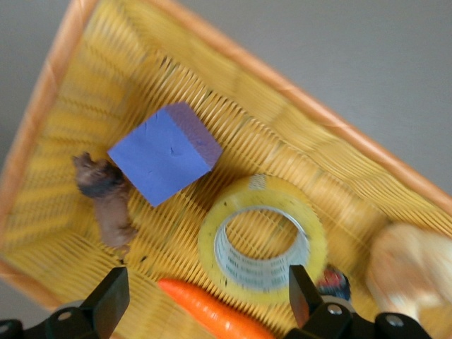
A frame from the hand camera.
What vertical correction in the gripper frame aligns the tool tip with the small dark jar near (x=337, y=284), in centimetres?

5.4 centimetres down

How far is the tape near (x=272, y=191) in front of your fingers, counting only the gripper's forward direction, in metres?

approximately 0.059 metres

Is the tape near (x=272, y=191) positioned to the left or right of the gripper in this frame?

right

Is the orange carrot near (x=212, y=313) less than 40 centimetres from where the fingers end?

yes

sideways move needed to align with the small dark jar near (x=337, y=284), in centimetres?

11.1 centimetres right

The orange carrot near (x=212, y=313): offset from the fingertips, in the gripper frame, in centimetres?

0.4 centimetres left / 10.5 centimetres down / 11.1 centimetres forward

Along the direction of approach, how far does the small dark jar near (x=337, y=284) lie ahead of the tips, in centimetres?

approximately 7.7 centimetres

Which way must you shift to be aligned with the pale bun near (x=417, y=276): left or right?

right

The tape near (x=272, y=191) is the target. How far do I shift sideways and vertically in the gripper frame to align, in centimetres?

4.7 centimetres right / 3.6 centimetres up

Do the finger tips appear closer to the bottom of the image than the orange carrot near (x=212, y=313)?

no

